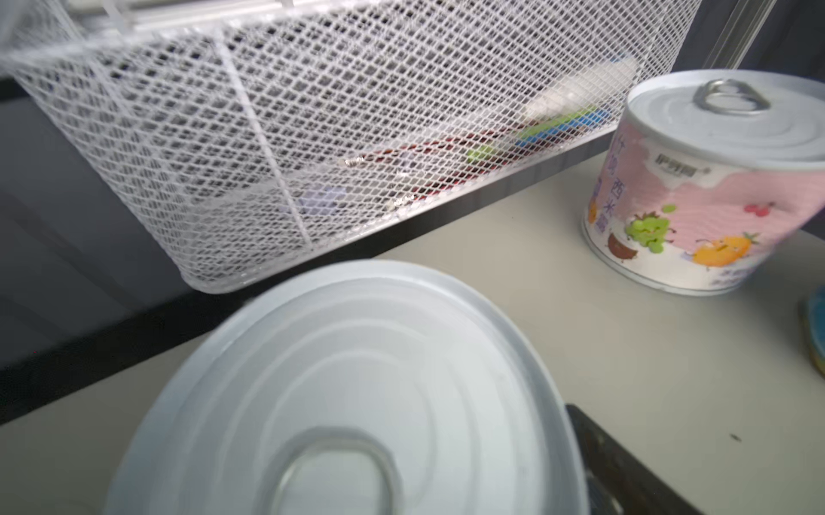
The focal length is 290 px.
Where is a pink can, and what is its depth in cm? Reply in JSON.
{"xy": [711, 181], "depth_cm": 10.1}
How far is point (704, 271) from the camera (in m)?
0.122
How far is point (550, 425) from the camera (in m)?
0.089
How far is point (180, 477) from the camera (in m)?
0.078
